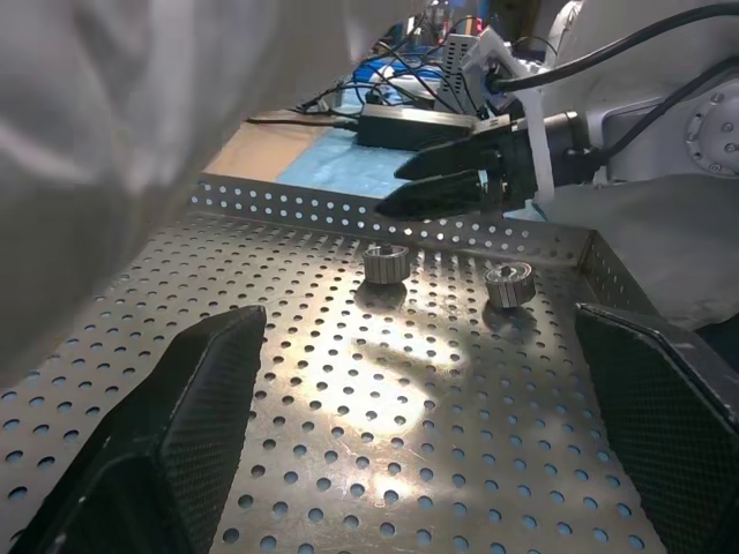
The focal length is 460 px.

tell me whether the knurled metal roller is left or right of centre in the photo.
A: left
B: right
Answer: B
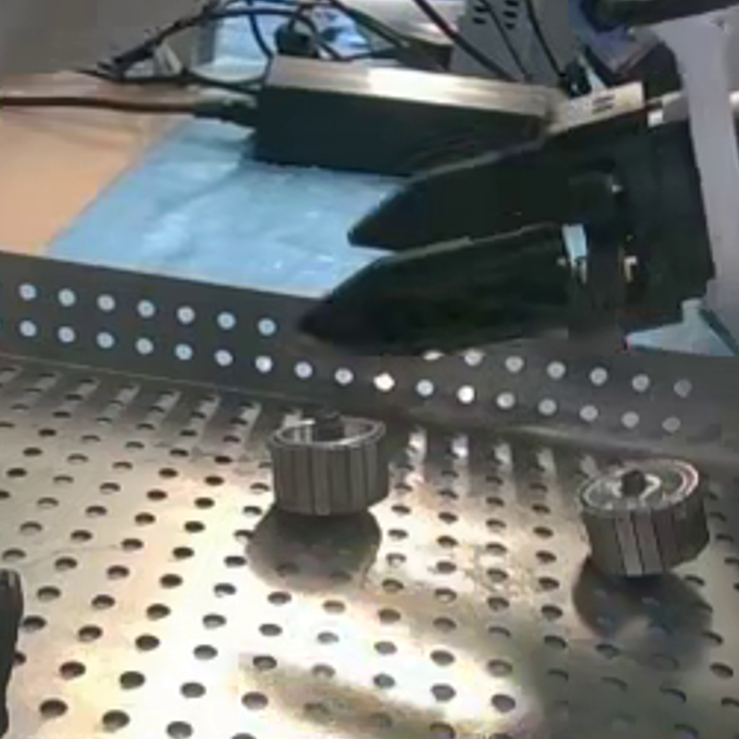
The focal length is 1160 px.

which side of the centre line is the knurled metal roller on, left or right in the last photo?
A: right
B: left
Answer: A
